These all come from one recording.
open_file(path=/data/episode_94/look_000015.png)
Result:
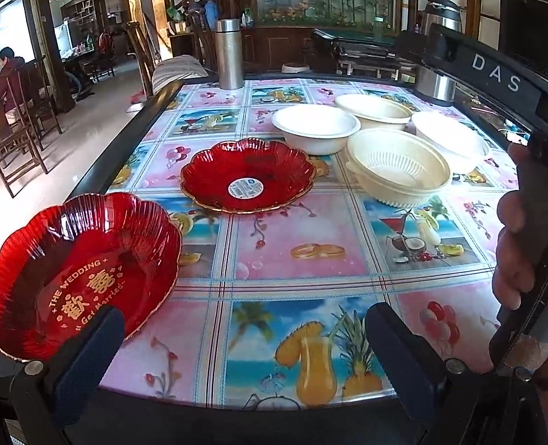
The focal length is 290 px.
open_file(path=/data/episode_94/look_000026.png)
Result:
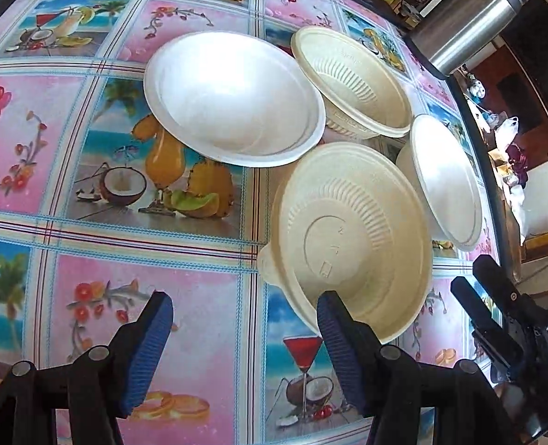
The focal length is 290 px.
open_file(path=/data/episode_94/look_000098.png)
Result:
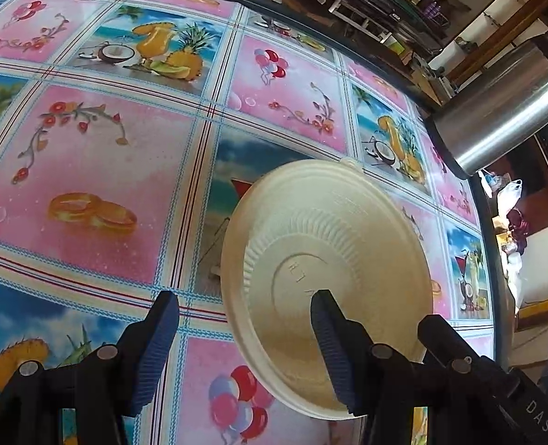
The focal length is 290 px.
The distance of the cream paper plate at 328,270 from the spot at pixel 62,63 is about 266 mm.
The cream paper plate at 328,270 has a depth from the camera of 196 mm.
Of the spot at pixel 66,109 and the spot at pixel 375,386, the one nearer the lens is the spot at pixel 375,386.
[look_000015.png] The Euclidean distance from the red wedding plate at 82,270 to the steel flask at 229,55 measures 597 mm.
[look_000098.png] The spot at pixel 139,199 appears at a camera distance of 155 mm.
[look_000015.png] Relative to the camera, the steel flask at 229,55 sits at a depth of 611 mm.
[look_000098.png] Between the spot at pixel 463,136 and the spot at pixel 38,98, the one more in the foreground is the spot at pixel 38,98.
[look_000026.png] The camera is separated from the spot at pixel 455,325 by 283 mm.
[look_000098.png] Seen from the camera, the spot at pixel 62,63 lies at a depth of 158 mm.
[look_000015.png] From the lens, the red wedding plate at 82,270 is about 244 mm away.
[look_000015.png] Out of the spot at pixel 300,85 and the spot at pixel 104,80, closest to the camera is the spot at pixel 300,85.
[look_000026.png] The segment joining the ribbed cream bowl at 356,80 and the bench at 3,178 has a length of 360 mm.
